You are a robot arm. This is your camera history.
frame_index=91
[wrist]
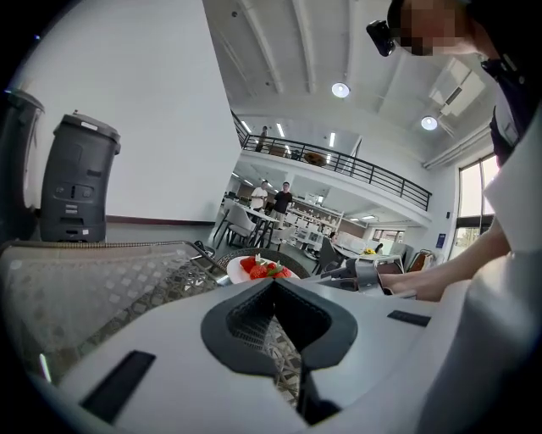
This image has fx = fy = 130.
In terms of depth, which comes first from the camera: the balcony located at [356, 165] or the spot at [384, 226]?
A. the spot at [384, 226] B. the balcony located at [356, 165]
B
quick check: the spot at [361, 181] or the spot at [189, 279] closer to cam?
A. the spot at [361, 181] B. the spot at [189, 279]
B
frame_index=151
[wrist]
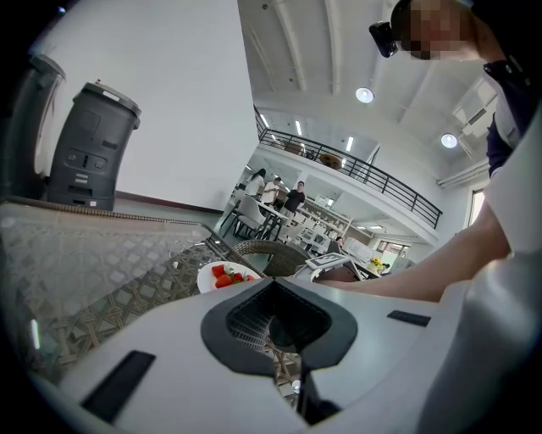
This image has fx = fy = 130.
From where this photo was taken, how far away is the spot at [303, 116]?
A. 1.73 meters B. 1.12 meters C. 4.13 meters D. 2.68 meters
C
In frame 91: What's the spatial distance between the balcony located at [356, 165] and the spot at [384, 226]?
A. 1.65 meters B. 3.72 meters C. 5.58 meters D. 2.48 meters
B
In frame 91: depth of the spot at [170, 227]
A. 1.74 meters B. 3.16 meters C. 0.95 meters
A
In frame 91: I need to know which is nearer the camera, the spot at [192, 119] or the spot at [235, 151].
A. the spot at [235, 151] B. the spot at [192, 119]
B
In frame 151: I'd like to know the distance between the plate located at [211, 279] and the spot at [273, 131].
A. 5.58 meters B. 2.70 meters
A
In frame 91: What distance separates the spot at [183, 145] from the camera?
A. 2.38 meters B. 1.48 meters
B
